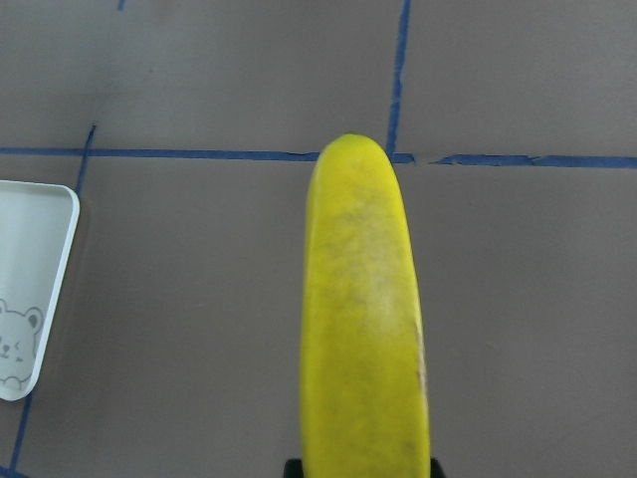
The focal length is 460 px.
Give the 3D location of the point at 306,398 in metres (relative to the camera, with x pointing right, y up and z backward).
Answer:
(-0.004, -0.044, -0.125)

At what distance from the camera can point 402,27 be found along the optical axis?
479mm

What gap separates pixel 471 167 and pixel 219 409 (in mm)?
341

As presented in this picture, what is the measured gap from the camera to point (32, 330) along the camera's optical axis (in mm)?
569

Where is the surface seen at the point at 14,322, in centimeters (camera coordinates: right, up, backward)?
(-38.8, -10.8, -58.3)

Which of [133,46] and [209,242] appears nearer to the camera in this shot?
[209,242]

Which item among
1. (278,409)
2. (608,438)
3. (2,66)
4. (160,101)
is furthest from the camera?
(2,66)

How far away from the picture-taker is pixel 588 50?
0.410m

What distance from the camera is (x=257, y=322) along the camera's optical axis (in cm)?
46.9

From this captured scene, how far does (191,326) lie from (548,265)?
1.164 ft

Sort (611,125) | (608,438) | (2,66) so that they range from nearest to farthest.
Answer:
(608,438), (611,125), (2,66)

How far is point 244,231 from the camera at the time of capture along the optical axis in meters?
0.495

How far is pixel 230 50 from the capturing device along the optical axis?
552 mm

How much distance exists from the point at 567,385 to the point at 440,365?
0.099m

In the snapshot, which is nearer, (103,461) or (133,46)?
(103,461)

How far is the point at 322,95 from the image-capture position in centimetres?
49.5

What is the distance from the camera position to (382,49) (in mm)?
481

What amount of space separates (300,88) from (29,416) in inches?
19.71

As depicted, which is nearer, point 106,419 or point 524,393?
point 524,393

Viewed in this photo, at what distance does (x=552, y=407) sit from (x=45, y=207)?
0.621 m

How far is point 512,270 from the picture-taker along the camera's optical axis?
15.61 inches

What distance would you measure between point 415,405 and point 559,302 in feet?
1.033

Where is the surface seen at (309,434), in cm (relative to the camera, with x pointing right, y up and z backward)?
(-0.3, -5.2, -12.1)
